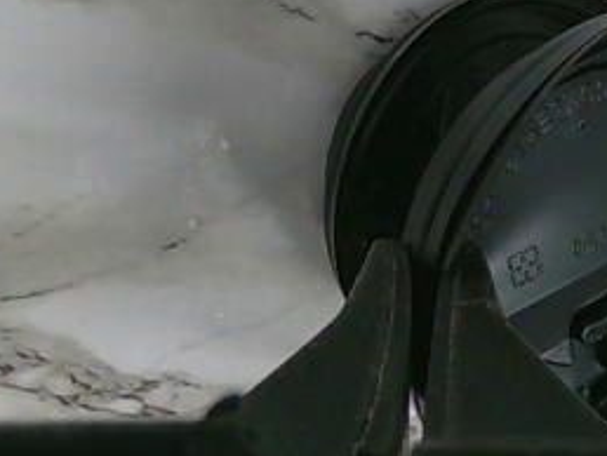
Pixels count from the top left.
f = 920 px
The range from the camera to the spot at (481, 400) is 8.4 cm.
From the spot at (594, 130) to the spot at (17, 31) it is 10.6 cm.
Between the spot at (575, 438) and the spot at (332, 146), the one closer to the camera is the spot at (575, 438).
